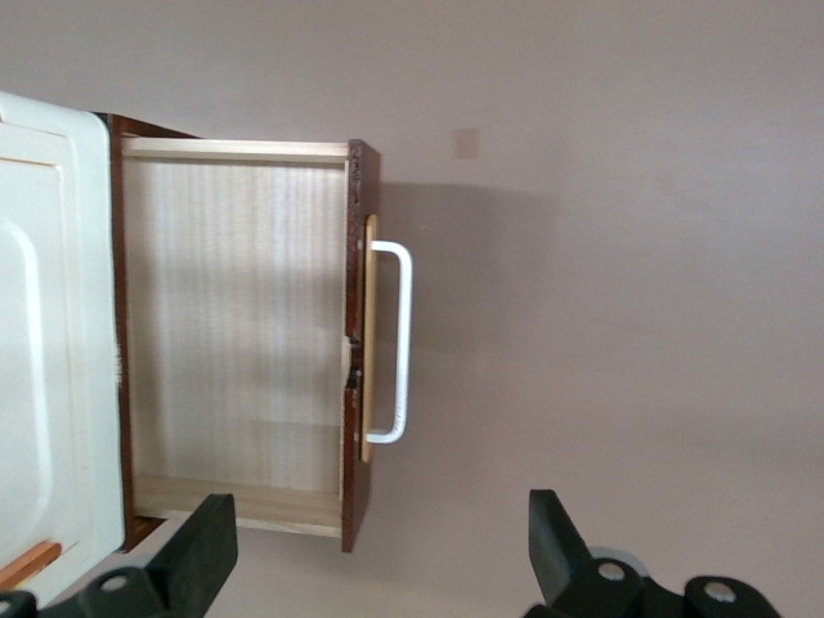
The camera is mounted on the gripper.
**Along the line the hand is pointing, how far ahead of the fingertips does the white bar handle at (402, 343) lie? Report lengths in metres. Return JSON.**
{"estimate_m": 0.260}

